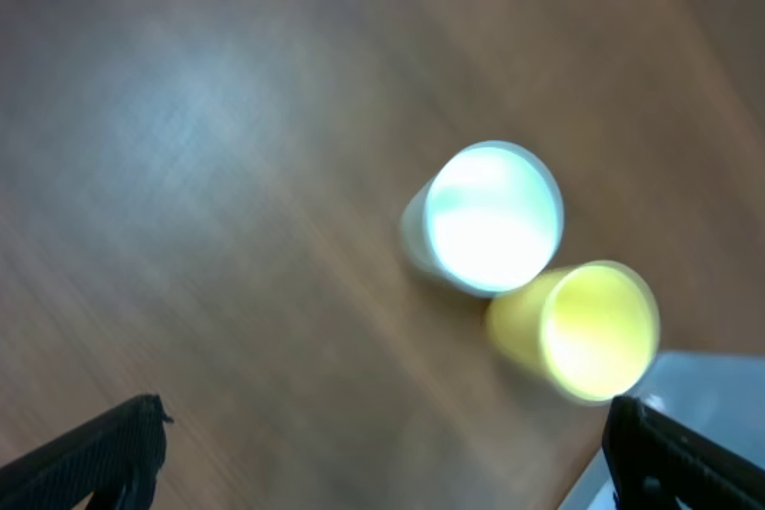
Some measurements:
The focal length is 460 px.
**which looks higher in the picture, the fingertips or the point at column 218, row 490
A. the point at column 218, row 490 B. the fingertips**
B.

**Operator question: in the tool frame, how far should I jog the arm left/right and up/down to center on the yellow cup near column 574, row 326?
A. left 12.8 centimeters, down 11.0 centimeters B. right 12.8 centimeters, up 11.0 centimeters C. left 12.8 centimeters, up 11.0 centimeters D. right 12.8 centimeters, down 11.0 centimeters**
D.

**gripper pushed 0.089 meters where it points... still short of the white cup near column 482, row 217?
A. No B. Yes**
B.

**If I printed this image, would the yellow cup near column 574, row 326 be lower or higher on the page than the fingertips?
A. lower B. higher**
B.

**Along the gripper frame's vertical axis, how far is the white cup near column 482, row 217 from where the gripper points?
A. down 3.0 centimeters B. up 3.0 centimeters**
A.

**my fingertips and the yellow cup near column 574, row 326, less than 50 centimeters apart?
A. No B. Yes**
B.

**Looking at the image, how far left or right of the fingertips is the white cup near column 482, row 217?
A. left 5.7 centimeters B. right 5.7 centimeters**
B.

